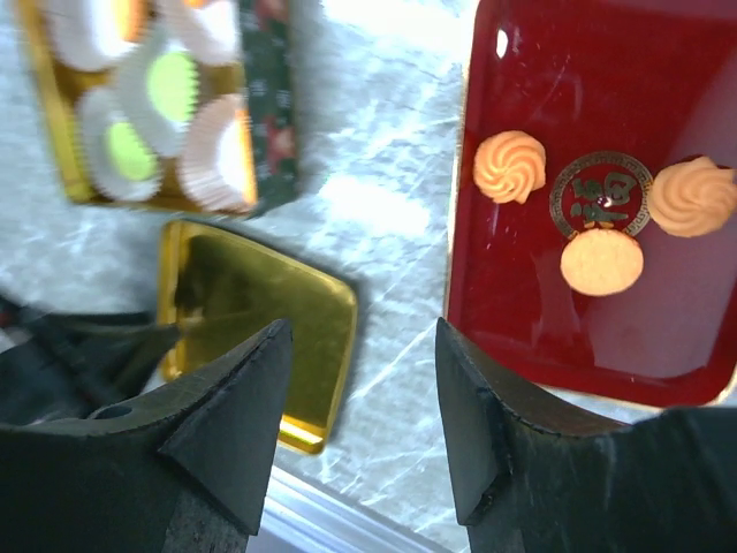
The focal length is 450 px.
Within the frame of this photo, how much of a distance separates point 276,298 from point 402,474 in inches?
7.21

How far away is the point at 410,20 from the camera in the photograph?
259 mm

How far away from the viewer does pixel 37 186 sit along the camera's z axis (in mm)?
411

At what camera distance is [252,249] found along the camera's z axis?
350mm

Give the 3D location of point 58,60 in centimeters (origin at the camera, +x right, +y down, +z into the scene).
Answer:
(-22.0, -14.7, 30.8)

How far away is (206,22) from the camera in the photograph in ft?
0.93

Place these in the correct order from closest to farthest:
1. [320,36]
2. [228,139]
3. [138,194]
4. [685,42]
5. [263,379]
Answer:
[263,379], [685,42], [320,36], [228,139], [138,194]

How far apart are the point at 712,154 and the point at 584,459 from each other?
0.837 feet

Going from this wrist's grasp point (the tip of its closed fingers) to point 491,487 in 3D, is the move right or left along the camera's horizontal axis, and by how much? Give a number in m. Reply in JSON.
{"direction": "right", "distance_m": 0.024}

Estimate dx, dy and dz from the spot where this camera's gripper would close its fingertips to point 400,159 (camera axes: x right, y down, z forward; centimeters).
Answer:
(2.0, -9.2, 14.1)

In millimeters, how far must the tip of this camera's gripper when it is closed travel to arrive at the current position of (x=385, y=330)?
192

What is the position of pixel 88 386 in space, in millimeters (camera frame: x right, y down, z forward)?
(-202, 79, 313)

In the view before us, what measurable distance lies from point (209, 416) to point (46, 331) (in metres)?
0.28

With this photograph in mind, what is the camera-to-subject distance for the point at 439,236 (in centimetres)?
29.9

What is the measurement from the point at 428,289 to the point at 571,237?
0.10 meters

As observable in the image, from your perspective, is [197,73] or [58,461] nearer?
[58,461]

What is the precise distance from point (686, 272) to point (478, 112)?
0.15 meters

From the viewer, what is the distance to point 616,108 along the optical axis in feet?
0.79

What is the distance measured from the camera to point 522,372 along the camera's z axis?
1.018 ft

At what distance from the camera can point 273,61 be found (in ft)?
0.89

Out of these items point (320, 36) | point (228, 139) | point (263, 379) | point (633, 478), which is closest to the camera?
point (633, 478)

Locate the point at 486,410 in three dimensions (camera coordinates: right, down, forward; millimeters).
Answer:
(19, 23, 77)

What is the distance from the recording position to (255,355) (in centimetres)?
11.0

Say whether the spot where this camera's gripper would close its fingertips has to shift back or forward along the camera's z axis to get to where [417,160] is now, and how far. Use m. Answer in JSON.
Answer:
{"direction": "forward", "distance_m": 0.137}

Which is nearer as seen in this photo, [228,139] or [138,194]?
[228,139]

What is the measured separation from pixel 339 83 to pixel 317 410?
261mm
